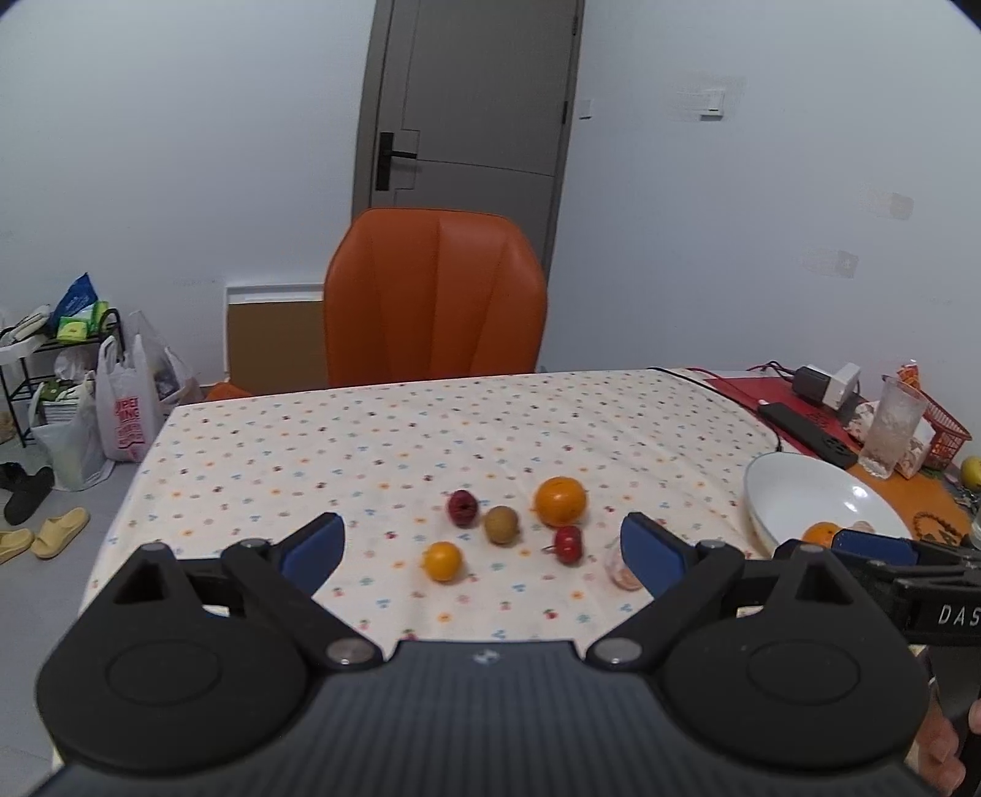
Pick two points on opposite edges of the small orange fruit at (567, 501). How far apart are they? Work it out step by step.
Actual span ≈ 4.0 cm
Edge pixels: (534, 501), (587, 501)
Span in pixels = 587 - 534 = 53 px
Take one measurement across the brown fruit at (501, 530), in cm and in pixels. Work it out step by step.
Actual span ≈ 2.8 cm
Edge pixels: (501, 506), (501, 544)
Span in pixels = 544 - 506 = 38 px
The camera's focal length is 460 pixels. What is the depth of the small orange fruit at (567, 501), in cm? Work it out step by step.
Depth = focal length × actual span / span in pixels = 460 × 4.0 / 53 = 34.7 cm
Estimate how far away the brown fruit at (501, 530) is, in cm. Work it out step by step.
Depth = focal length × actual span / span in pixels = 460 × 2.8 / 38 = 33.9 cm
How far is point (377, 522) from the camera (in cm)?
32.4
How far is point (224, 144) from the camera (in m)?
1.294
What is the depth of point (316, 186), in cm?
152.5
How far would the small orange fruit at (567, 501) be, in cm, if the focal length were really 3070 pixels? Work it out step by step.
Depth = focal length × actual span / span in pixels = 3070 × 4.0 / 53 = 231.7 cm
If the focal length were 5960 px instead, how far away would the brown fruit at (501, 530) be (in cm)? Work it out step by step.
Depth = focal length × actual span / span in pixels = 5960 × 2.8 / 38 = 439.2 cm
